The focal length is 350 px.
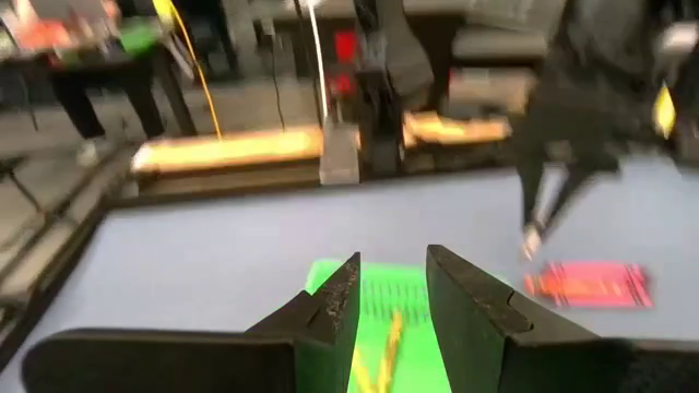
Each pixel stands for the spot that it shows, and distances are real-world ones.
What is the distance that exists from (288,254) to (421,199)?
0.168 metres

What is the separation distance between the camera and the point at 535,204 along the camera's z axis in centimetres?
27.6

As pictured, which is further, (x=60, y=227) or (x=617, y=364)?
(x=60, y=227)

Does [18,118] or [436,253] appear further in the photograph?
[18,118]

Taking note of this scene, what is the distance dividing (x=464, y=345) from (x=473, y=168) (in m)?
0.397

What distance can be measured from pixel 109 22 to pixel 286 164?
177.3cm

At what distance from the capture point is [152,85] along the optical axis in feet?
6.164

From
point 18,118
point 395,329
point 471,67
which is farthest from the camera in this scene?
point 18,118

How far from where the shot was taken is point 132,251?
0.399 meters

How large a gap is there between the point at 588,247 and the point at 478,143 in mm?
187

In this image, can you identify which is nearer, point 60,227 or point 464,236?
point 464,236

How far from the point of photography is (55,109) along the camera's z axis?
286.1cm

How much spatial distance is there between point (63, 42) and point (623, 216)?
2025 mm

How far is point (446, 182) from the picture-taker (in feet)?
1.444

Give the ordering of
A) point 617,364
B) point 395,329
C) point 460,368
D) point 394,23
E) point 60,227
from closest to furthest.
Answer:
1. point 617,364
2. point 460,368
3. point 395,329
4. point 394,23
5. point 60,227

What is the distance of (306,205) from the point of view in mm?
434

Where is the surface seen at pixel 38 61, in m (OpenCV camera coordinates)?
(-1.264, -0.557, 1.409)

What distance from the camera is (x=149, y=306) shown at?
34.2 centimetres

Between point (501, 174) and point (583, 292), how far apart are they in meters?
0.173

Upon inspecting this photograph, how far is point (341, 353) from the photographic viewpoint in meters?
0.066

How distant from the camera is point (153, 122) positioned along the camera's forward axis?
1.943 m

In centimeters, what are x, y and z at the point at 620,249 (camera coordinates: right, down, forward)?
(26.6, 4.9, 34.7)

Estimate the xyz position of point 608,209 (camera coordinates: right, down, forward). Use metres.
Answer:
(0.283, 0.010, 0.386)
